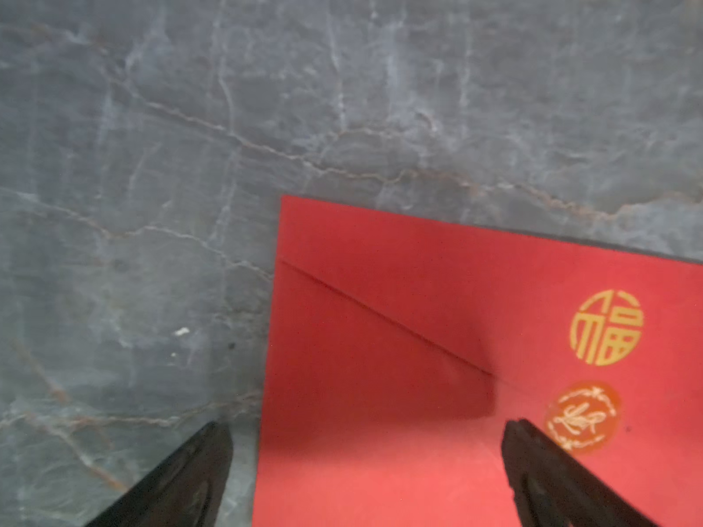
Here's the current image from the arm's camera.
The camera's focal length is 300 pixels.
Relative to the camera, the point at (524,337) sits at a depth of 96 millimetres.
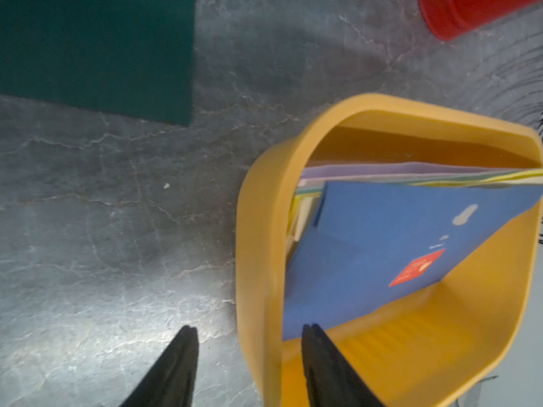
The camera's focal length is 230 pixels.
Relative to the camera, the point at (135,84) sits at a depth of 103 millimetres.
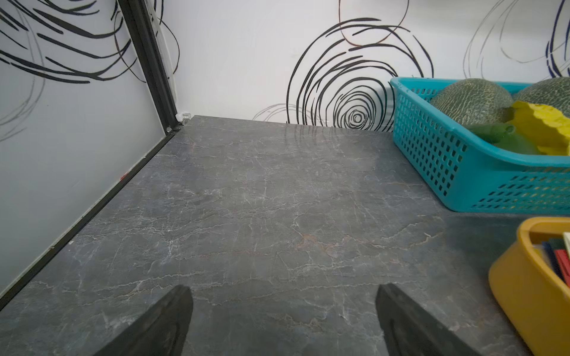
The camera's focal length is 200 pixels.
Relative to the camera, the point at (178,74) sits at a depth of 424 millimetres.
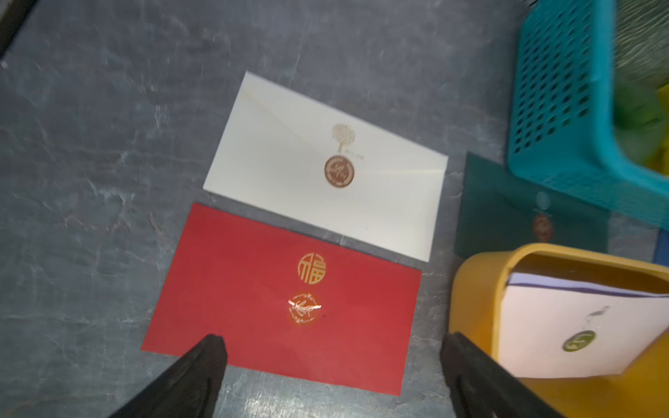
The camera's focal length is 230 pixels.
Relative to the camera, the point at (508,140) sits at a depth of 279 millimetres.
